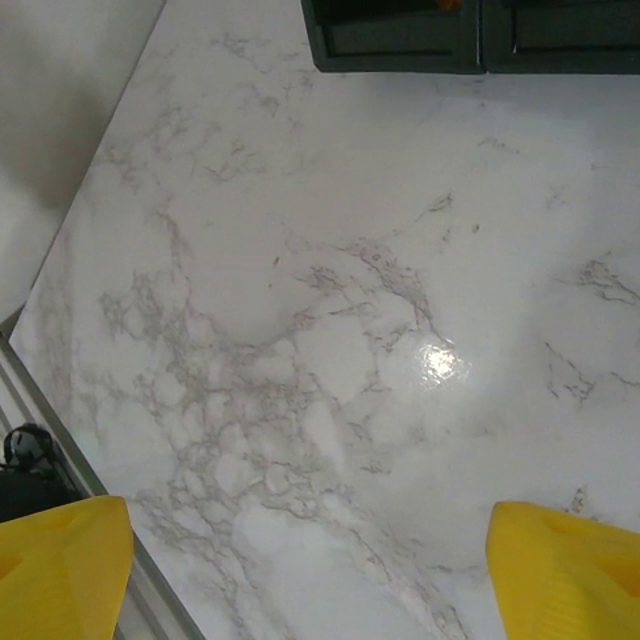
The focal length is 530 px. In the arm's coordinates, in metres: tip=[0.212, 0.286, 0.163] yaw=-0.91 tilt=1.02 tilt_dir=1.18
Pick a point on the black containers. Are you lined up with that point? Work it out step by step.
Black containers: pixel (402, 47)
Where the gripper would land if lowered vertically: (556, 539)
Gap right in the image ≈ -0.024 m
Gap up in the image ≈ 0.240 m
Image right, in the arm's axes = (cos(yaw), sin(yaw)) = (cos(-0.91), sin(-0.91)) = (0.614, -0.790)
Image up, in the arm's axes = (-sin(yaw), cos(yaw)) = (0.790, 0.614)
Move = gap right × image right + gap up × image up = -0.024 × (0.614, -0.790) + 0.240 × (0.790, 0.614) = (0.175, 0.166) m
Goal = tip + move = (0.212, 0.286) + (0.175, 0.166) = (0.387, 0.452) m
Distance to move = √(0.175² + 0.166²) = 0.241 m
Lined up (within 0.02 m)? 0.241 ≥ 0.02, so no
